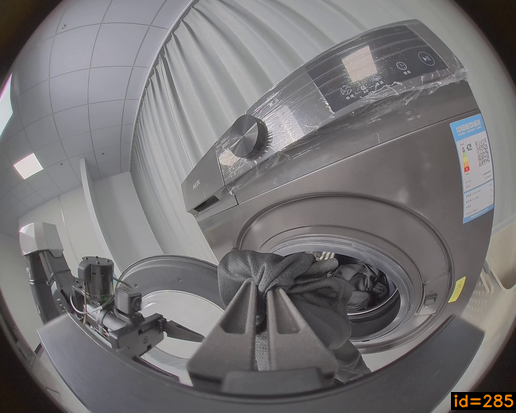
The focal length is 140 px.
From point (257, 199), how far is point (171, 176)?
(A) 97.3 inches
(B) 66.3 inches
B
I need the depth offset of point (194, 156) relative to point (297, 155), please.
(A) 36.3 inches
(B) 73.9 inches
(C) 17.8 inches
A
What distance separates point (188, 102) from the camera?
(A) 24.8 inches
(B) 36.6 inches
B
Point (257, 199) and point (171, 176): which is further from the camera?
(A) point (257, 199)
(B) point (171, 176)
B
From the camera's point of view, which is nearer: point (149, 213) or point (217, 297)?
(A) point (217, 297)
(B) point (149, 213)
A
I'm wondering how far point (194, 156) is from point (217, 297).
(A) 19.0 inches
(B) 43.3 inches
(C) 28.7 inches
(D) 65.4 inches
B
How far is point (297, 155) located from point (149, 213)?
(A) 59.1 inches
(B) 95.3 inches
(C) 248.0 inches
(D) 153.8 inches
D
